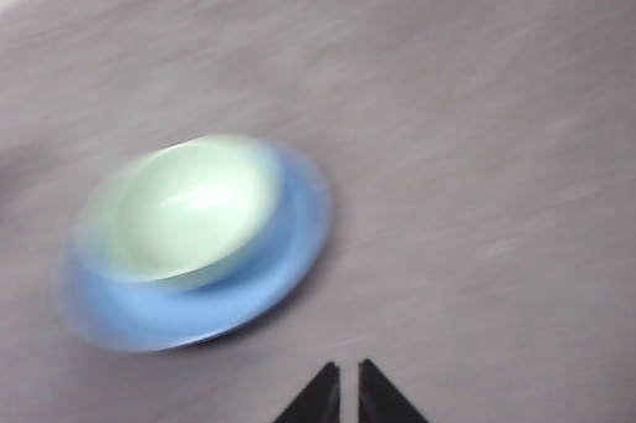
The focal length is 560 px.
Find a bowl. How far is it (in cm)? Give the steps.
Location: (186, 205)
Endpoints: (87, 251), (281, 182)
Span in the image = √((281 − 87)² + (251 − 182)²) = 206 px
True span ≈ 18.2 cm
Distance from the camera = focal length × true span / span in the image = 560 × 18.2 / 206 = 49.5 cm
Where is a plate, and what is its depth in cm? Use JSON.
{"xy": [256, 285], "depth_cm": 44.1}
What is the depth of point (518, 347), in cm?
38.7
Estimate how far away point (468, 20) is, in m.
0.61
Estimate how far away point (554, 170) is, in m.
0.47
